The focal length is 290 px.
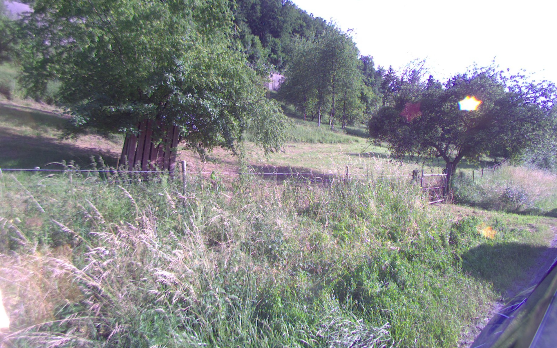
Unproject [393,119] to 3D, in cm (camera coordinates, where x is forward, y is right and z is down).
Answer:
(1667, 688, -283)

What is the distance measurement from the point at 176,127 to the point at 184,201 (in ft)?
16.2

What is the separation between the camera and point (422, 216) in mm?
5995

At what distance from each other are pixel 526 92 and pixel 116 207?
18.0 m

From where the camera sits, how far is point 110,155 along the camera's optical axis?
376 inches

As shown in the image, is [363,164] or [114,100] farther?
[363,164]

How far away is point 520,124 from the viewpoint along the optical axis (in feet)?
43.4

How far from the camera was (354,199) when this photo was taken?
21.2 feet

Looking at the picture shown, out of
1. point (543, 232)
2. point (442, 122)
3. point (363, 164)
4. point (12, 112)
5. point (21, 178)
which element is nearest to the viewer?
point (21, 178)

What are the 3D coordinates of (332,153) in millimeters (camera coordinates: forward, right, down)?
(28007, 5638, -1581)

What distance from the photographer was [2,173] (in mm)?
6179

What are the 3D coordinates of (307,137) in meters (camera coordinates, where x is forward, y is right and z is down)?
(36.35, 4.19, -3.98)

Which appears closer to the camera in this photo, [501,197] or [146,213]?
[146,213]

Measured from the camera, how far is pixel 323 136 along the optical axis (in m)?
38.6

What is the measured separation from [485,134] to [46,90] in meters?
17.0

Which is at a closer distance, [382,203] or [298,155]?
[382,203]

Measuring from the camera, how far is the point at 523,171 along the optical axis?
74.1ft

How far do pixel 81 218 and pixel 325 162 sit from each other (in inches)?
809

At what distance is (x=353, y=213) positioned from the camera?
260 inches

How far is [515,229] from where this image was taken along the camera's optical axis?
6744 mm

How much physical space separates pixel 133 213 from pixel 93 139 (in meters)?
10.4

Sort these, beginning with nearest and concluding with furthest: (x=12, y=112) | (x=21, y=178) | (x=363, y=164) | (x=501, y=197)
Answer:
(x=21, y=178), (x=501, y=197), (x=12, y=112), (x=363, y=164)

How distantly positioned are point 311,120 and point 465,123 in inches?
1895
